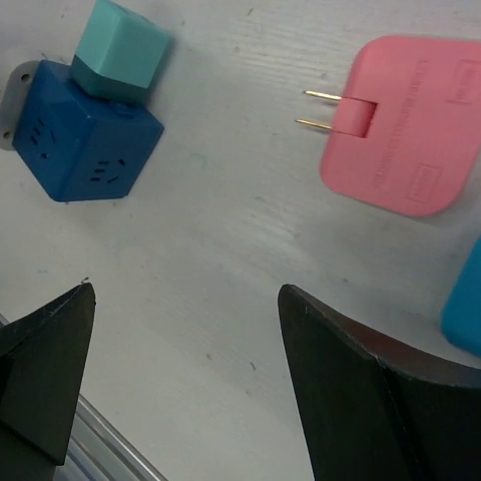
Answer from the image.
(1) Say whether the light blue socket block @ (122, 45) is less than 6 cm from the pincer tips.
A. Yes
B. No
Solution: B
(2) Test item: indicate whether the pink plug @ (418, 105) is located left or right of the gripper.
A. right
B. left
Solution: A
(3) What is the forward (approach-axis) distance from the jaw tips to the pink plug @ (418, 105)?
A. 5.6 cm
B. 10.0 cm
Solution: A
(4) Could you tell me how far to the left or right the white plug @ (13, 77) is from the fingers?
A. right: 9.8 cm
B. left: 9.8 cm
Solution: B
(5) Which side of the fingers is the blue socket cube @ (86, 147) on, and how far over?
A. left: 5.4 cm
B. right: 5.4 cm
Solution: A
(6) Question for the scene: gripper goes 30 cm ahead in its facing direction — is the white plug @ (13, 77) still beyond it?
A. No
B. Yes
Solution: A
